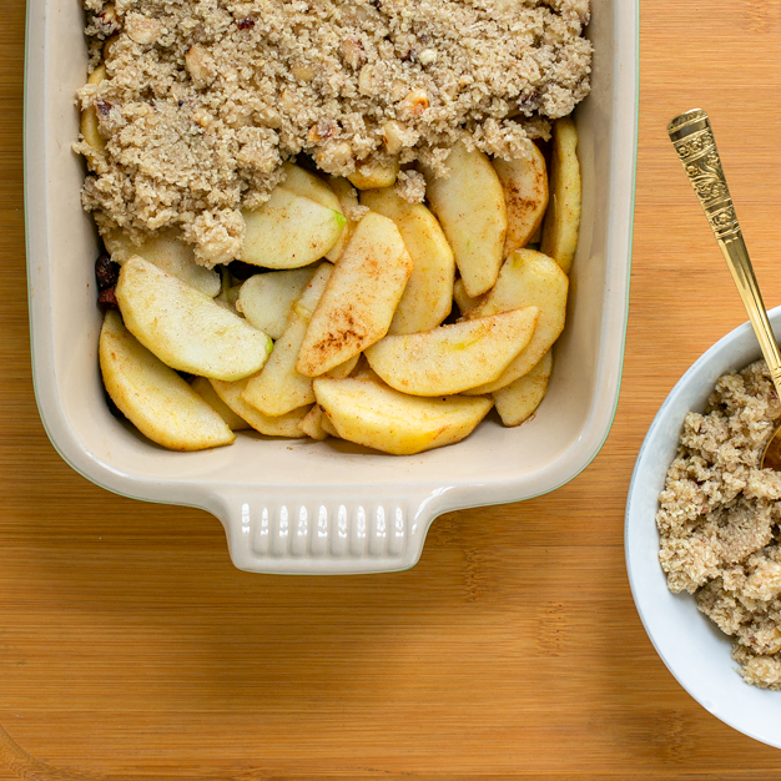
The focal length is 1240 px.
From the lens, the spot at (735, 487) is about 50 centimeters away.
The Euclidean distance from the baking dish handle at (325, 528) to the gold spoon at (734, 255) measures 19 centimeters.
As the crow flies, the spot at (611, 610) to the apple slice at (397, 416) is 14 centimeters.
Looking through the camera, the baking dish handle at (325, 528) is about 46 centimeters away.
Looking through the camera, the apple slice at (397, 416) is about 50 centimeters away.
